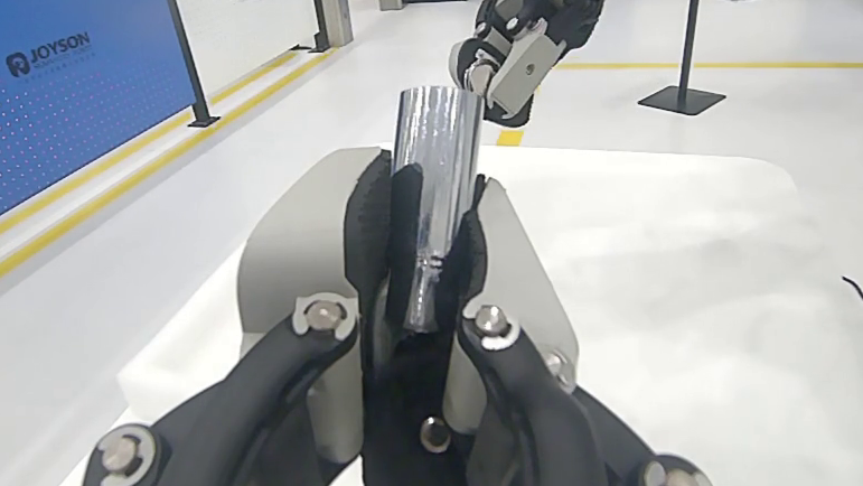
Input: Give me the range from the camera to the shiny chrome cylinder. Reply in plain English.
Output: From the lens, the shiny chrome cylinder is about 4.6 inches away.
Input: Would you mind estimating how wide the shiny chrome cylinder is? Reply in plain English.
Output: The shiny chrome cylinder has a width of 0.6 inches.
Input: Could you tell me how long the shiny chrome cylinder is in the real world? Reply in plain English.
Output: At full length, the shiny chrome cylinder measures close to 2.1 inches.
